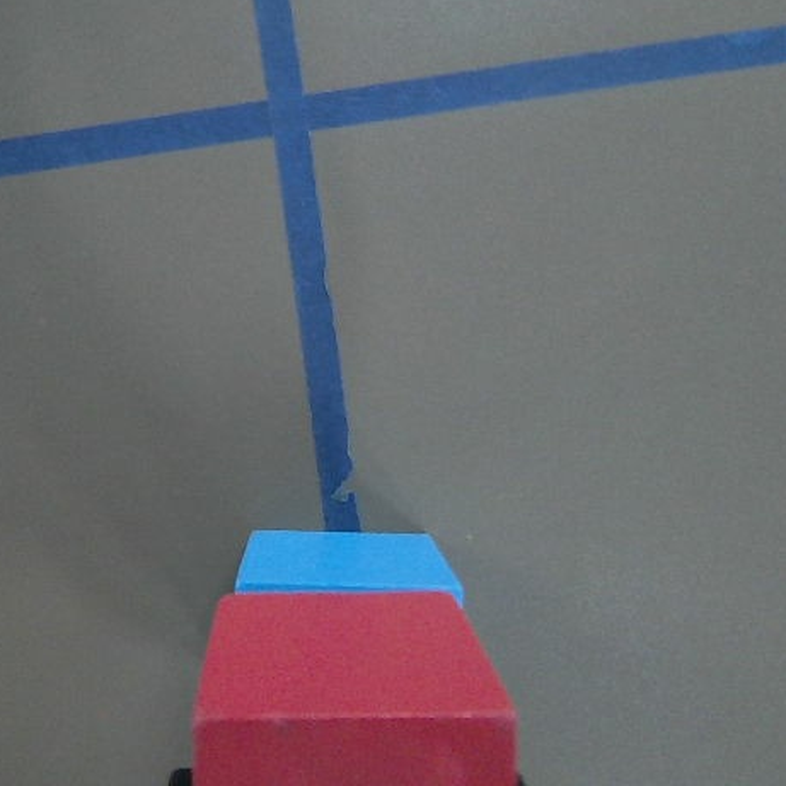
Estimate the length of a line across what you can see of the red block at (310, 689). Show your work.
Real size ≈ 5.0 cm
Edge pixels: (200, 689), (503, 689)
Size in the image = 503 − 200 = 303 px
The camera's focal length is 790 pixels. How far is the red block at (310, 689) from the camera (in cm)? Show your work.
Distance = focal length × real size / size in the image = 790 × 5.0 / 303 = 13.0 cm
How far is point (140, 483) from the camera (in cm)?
22.3
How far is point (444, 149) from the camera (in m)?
0.218
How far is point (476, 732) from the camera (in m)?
0.124
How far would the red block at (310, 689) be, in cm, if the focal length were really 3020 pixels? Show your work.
Distance = focal length × real size / size in the image = 3020 × 5.0 / 303 = 49.8 cm
